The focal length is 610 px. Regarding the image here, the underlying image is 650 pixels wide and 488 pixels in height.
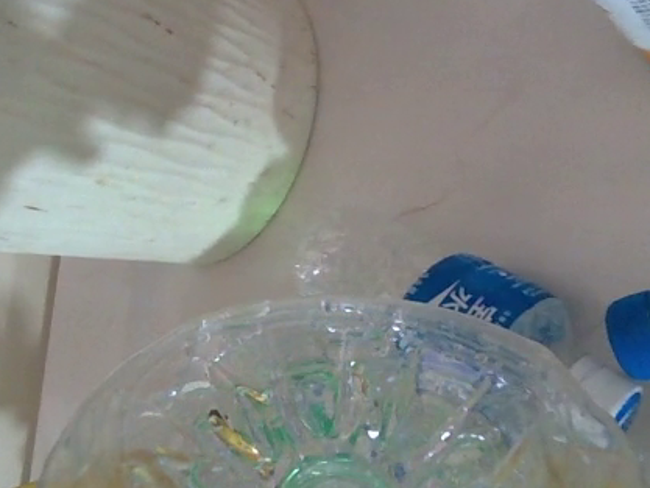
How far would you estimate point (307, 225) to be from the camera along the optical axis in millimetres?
390

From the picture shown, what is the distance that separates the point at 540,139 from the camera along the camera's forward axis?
28.7cm

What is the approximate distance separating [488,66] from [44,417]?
562 mm

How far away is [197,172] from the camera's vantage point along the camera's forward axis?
1.146ft

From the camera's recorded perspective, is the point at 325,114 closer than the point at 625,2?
No

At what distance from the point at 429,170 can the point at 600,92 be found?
0.093 m

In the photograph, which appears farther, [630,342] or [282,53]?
[282,53]

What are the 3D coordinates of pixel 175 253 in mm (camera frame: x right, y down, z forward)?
(-99, 6, 407)

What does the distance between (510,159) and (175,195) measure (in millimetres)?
183

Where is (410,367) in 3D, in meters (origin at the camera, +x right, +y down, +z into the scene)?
(0.014, 0.021, 0.102)

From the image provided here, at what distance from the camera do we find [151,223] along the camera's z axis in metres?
0.360

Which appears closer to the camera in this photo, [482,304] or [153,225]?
[482,304]

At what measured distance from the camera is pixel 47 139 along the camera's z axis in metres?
0.283

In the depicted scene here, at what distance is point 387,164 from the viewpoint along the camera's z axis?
351 mm

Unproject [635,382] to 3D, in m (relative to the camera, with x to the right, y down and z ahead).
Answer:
(0.109, 0.049, 0.212)

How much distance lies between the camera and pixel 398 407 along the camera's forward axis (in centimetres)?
9.6

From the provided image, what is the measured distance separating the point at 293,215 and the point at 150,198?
96 millimetres

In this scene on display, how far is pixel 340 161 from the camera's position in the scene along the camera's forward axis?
0.377 m

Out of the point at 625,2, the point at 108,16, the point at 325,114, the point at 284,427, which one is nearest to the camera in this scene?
the point at 284,427

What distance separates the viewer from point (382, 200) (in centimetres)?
34.9

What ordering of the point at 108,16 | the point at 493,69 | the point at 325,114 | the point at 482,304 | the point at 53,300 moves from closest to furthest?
the point at 482,304
the point at 108,16
the point at 493,69
the point at 325,114
the point at 53,300

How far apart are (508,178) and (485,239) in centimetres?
3.1
